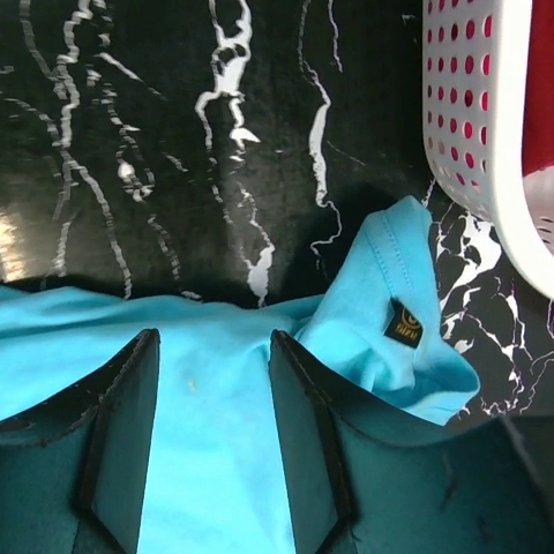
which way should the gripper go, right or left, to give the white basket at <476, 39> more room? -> left
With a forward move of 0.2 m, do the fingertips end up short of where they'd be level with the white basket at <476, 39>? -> No
